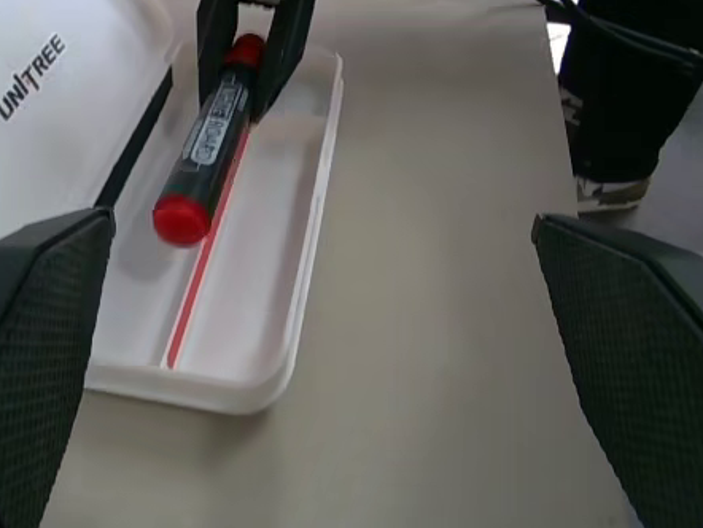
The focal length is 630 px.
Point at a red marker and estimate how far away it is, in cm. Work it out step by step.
Position in the image: (191, 196)
Opposite edges: (191, 129), (239, 151)
Apparent size = √((239 - 191)² + (151 - 129)²) = 53 px
Physical size ≈ 1.9 cm
Distance = focal length × physical size / apparent size = 630 × 1.9 / 53 = 22.6 cm
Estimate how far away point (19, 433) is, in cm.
6.7
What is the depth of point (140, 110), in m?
0.299
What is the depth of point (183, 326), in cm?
21.8
